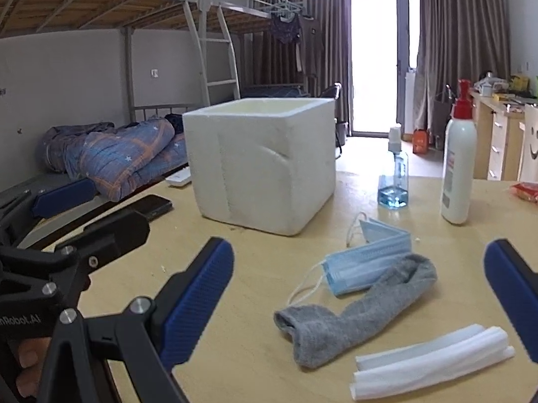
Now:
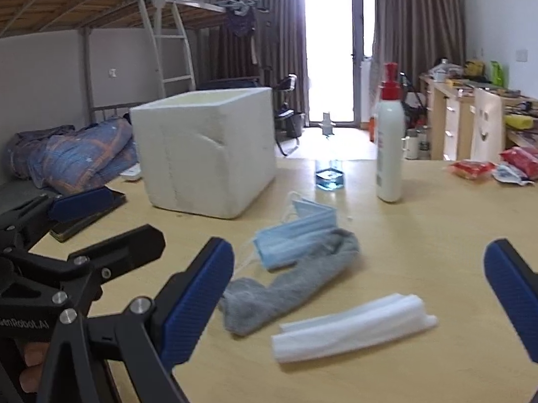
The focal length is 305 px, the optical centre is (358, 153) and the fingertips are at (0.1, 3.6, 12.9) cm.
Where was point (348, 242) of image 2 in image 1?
[423, 268]
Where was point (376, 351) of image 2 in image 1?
[456, 384]
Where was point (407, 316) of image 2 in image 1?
[491, 349]
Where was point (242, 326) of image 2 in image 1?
[314, 358]
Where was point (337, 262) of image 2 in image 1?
[414, 290]
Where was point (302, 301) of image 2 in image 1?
[377, 331]
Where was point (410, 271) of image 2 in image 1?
[482, 299]
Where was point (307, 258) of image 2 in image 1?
[380, 285]
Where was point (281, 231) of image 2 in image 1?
[354, 254]
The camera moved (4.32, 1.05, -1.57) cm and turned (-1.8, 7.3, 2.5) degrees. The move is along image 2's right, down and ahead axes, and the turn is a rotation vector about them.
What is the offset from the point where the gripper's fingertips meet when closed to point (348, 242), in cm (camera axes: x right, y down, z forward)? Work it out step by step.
In image 1: (423, 268)
Lens distortion: too large to triangulate
Depth by eye ≈ 30.8 cm
Right of the camera ≈ -1.1 cm
Down from the camera ≈ 9.2 cm
From the fingertips = (right, down, depth) - fingertips = (-1.1, 9.2, 30.8) - (0.1, 3.6, 12.9) = (-1.2, 5.6, 17.9) cm
Is that point where the fingertips would close? no
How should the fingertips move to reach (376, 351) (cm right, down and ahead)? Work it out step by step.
In image 1: (456, 384)
Lens distortion: too large to triangulate
Depth by eye ≈ 19.8 cm
Right of the camera ≈ 1.4 cm
Down from the camera ≈ 15.2 cm
From the fingertips = (right, down, depth) - fingertips = (1.4, 15.2, 19.8) - (0.1, 3.6, 12.9) = (1.3, 11.6, 6.9) cm
Is that point where the fingertips would close? no
